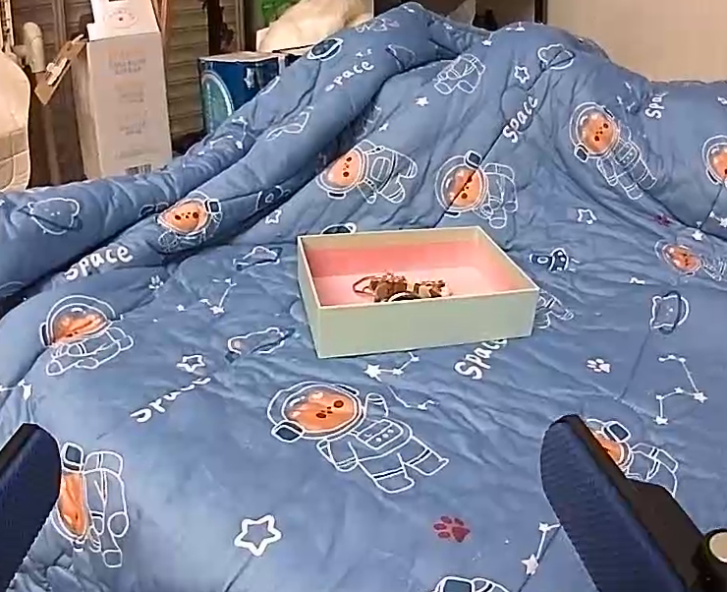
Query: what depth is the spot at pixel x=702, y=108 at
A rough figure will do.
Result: Somewhere near 71 cm.
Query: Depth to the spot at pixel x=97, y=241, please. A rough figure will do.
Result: Somewhere near 58 cm.
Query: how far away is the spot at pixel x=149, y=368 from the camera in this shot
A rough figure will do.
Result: About 46 cm.
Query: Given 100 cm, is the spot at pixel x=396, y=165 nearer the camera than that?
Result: Yes.
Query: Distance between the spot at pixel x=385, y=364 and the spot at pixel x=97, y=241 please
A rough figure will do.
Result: It's about 32 cm.
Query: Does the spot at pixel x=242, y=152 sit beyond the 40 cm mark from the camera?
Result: Yes.
